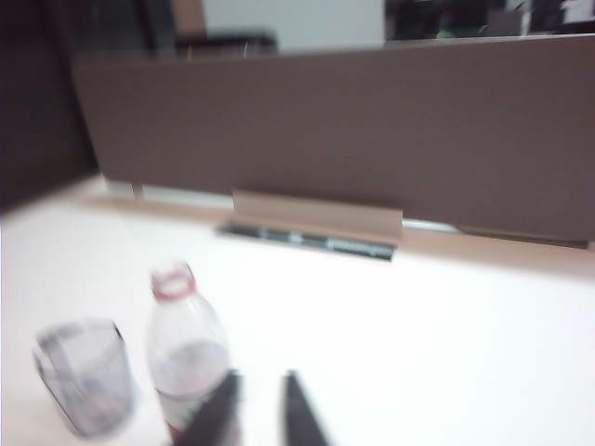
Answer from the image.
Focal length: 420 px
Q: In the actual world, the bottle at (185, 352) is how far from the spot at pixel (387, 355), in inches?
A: About 11 in
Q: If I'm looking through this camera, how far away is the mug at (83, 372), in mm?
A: About 392 mm
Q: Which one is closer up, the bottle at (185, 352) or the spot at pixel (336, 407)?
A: The bottle at (185, 352)
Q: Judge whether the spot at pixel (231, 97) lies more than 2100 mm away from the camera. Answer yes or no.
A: No
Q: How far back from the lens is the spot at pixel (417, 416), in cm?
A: About 45 cm
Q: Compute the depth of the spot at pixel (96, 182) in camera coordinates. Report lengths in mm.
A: About 1172 mm
